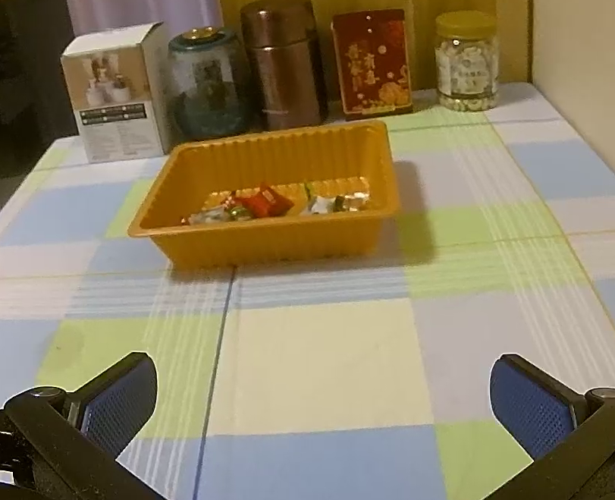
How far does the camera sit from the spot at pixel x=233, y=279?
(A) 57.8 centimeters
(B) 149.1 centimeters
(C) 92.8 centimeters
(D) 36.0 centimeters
A
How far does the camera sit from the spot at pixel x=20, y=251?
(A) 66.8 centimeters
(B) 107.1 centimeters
A
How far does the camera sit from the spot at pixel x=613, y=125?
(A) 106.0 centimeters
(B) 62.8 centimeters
B
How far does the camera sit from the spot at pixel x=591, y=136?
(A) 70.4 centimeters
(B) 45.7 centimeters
A
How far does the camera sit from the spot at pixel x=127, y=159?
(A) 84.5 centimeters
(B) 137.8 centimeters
A
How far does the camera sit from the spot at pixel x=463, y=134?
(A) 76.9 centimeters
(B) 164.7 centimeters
A
